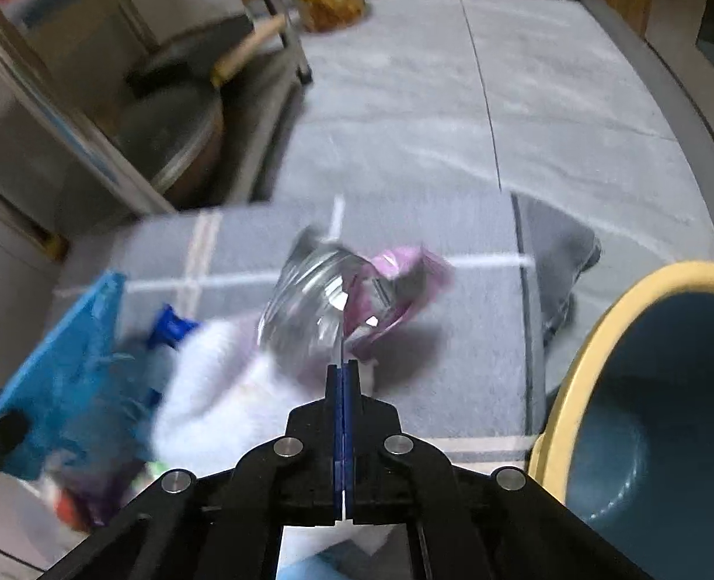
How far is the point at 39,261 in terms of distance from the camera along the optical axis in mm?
483

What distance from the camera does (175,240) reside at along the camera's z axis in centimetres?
30.6

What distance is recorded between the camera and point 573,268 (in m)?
0.284

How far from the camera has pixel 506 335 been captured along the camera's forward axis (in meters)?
0.206

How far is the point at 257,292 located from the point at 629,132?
743mm

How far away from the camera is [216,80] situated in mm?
475

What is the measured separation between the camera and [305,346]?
0.414 ft

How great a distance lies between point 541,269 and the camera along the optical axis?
0.261 meters

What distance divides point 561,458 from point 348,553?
128 millimetres

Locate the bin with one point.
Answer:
[693, 427]

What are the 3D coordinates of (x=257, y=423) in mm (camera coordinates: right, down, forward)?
(-53, 72, 179)

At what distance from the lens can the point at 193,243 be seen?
11.78 inches

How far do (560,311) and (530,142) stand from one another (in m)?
0.398

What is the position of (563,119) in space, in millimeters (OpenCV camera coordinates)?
(403, -328, 555)

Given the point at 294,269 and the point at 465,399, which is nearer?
the point at 294,269

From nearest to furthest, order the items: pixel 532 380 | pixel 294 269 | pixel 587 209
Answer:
pixel 294 269, pixel 532 380, pixel 587 209

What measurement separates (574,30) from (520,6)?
0.208 m

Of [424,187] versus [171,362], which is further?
[424,187]
